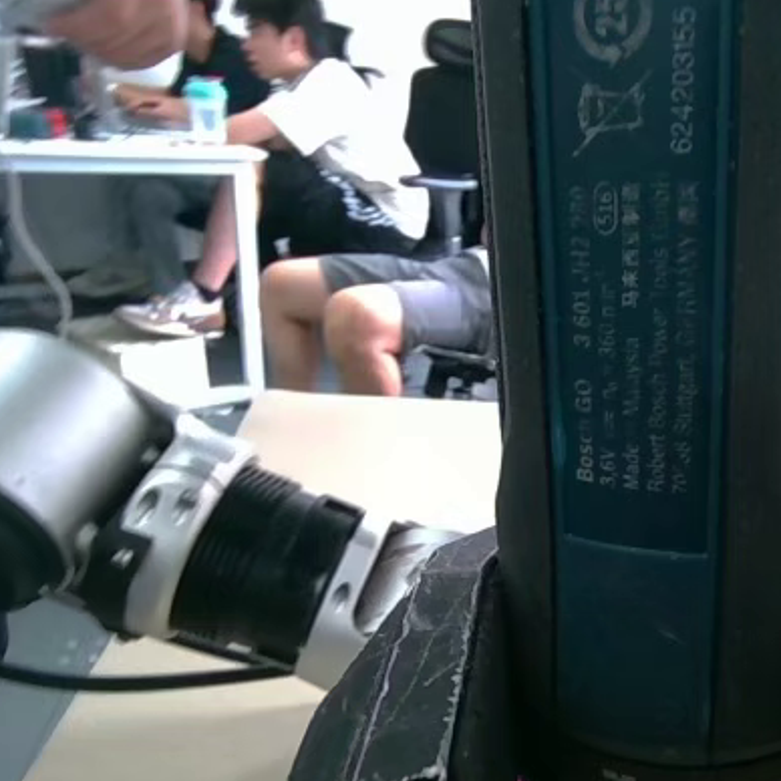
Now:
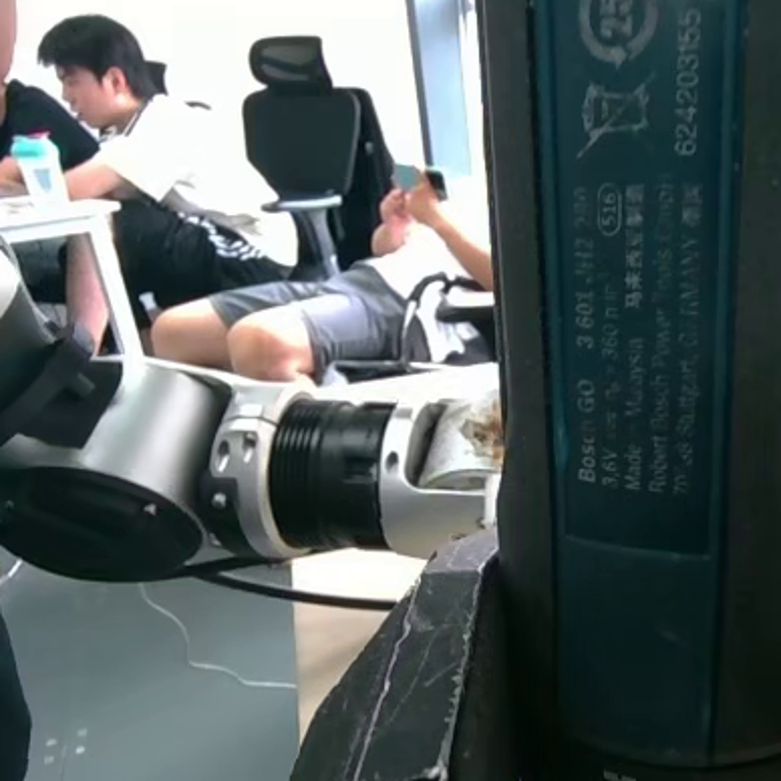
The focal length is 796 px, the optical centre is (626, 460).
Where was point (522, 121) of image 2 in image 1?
on the gripper
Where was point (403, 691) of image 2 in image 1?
on the gripper
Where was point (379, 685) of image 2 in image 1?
on the gripper
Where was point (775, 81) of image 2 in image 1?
on the gripper
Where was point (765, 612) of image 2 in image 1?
on the gripper
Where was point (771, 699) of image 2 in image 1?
on the gripper
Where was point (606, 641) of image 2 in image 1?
on the gripper
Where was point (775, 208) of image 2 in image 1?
on the gripper
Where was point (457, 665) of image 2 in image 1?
on the gripper
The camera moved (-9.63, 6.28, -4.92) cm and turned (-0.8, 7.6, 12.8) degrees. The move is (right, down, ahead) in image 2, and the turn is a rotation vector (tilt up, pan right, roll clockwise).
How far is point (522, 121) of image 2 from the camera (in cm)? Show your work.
Same point in image 1: it moves with the camera, so can't triangulate
Depth by eye ≈ 6.1 cm
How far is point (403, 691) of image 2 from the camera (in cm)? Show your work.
Same point in image 1: it moves with the camera, so can't triangulate
Depth by eye ≈ 6.4 cm
